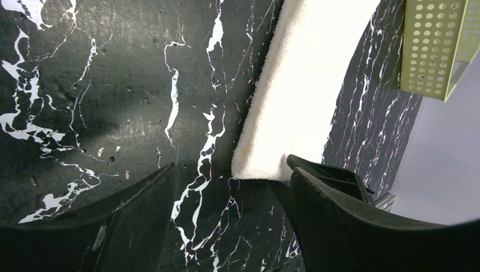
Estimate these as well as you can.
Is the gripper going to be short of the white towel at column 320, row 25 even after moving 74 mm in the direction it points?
yes
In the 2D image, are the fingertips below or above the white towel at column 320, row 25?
below
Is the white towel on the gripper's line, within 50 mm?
no
